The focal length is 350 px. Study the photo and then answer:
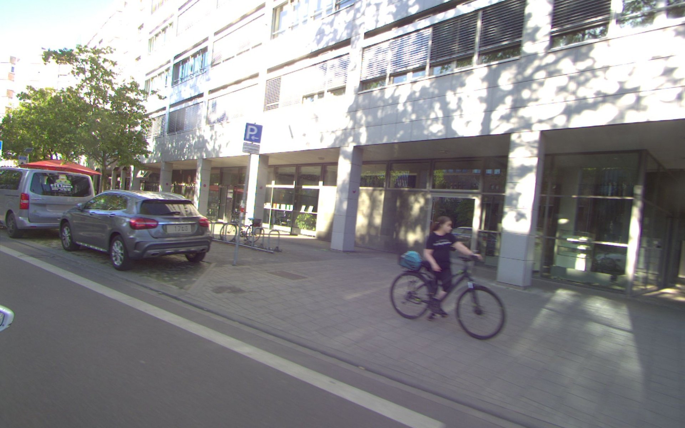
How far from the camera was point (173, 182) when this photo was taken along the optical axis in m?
30.9

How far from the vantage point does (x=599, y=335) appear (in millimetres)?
5624

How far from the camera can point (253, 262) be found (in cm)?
902

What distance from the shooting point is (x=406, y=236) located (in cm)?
1370

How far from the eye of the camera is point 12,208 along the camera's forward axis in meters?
9.41

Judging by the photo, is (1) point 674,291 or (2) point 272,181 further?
(2) point 272,181

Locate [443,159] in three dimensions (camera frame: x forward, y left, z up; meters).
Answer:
(12.75, -3.61, 2.25)

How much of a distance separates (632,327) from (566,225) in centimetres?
655

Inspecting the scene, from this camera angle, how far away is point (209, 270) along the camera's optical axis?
7.62 meters

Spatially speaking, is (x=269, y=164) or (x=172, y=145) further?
(x=172, y=145)

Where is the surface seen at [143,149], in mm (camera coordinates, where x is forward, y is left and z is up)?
(22175, 12618, 4460)

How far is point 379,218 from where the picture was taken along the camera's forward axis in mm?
14635

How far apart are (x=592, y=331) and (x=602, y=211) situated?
11.8 m

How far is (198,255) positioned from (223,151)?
1248 cm

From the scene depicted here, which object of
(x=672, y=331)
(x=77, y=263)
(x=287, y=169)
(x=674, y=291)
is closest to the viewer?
(x=672, y=331)

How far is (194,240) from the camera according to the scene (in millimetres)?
7347

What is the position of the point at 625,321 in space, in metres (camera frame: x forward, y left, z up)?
(6.55, -5.24, -1.76)

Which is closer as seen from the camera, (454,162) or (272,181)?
(454,162)

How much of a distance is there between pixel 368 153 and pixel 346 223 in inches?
108

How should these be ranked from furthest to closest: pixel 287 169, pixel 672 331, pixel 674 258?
pixel 287 169 > pixel 674 258 > pixel 672 331

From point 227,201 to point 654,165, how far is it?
847 inches

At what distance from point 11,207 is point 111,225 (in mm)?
5074

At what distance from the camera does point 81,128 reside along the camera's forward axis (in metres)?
19.0
